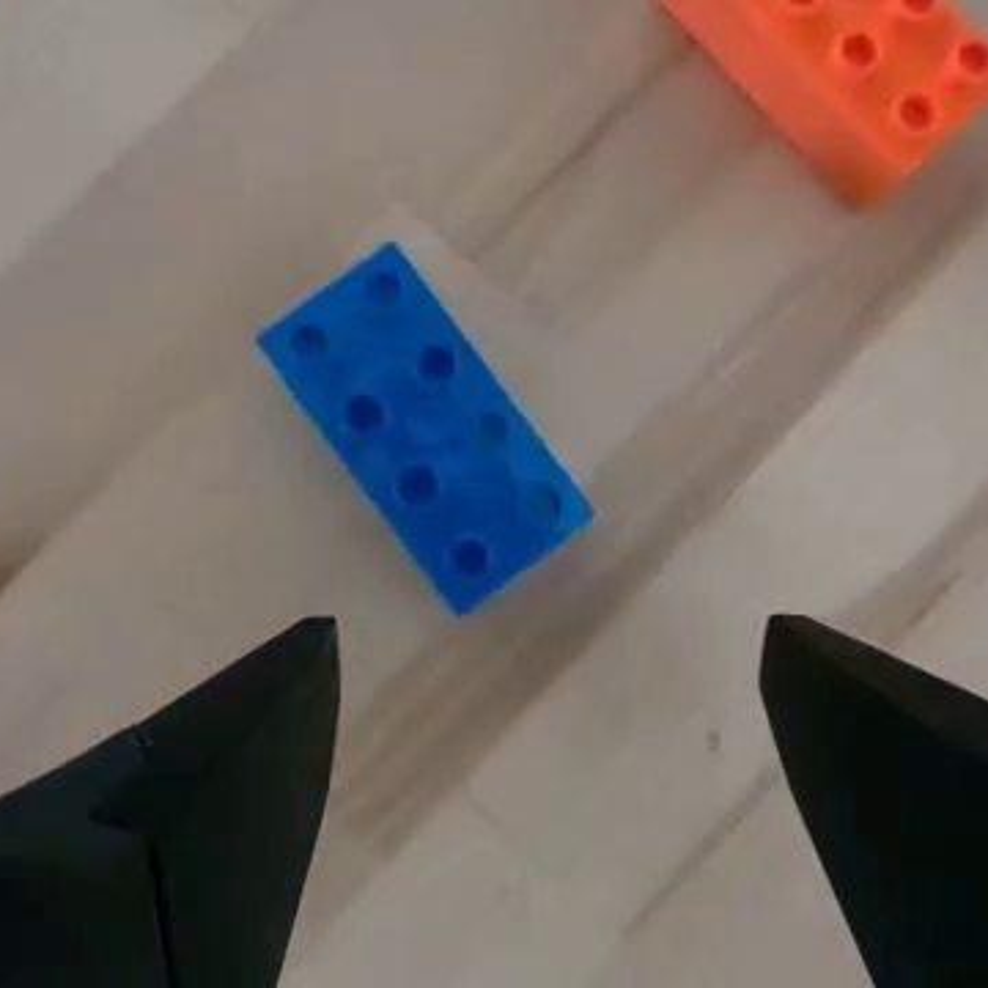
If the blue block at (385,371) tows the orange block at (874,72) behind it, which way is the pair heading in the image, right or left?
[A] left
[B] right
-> A
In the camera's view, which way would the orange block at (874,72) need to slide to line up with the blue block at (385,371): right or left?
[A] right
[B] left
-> B
